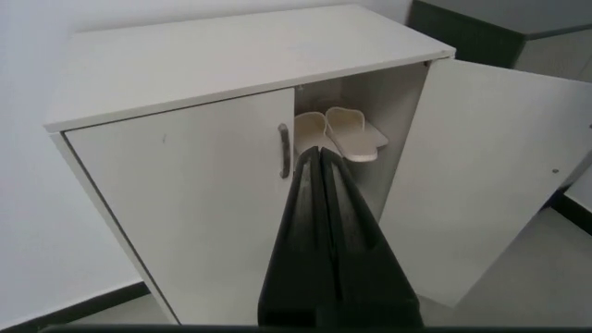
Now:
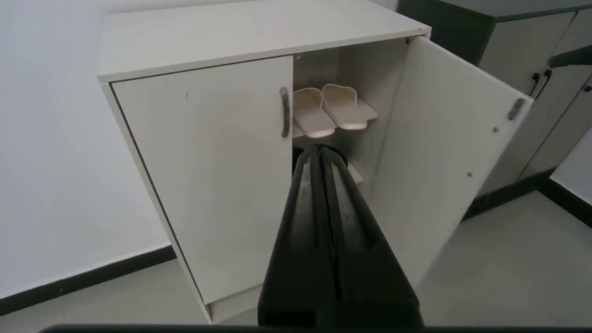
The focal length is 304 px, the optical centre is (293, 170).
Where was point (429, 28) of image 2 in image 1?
[453, 49]
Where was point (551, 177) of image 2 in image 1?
[566, 193]
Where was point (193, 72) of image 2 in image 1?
[171, 113]
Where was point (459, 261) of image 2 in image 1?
[471, 287]
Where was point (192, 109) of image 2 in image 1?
[172, 155]
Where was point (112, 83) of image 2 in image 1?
[65, 132]
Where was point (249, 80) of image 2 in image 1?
[241, 119]
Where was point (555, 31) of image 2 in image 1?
[589, 48]
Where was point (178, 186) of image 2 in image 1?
[158, 238]
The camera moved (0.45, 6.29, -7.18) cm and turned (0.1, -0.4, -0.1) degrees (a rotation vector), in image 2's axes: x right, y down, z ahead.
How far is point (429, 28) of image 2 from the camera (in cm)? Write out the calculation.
Match in image 1: (453, 49)
Lens distortion: small
With the camera's turn undone = (453, 49) rotated by (-0.1, 0.4, 0.1) degrees = (456, 49)
Shift in x = 456 - 429 = 27 px
Pixels from centre = 456 - 293 = 163 px
Depth = (focal length * move right - pixels from centre * move ahead) / shift = (304 * 0.45 - 163 * (-7.18)) / 27 = (136.8 - (-1170.34)) / 27 = 1307.14 / 27 = 48.4 cm
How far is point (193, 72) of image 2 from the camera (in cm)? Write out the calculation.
Match in image 1: (171, 113)
Lens distortion: small
With the camera's turn undone = (171, 113) rotated by (-0.1, 0.4, 0.1) degrees = (174, 113)
Shift in y = 113 - 72 = 41 px
Pixels from centre = 113 - 170 = -57 px
Depth = (focal length * move down - pixels from centre * move ahead) / shift = (304 * 6.29 - (-57) * (-7.18)) / 41 = (1912.16 - 409.26) / 41 = 1502.9 / 41 = 36.7 cm
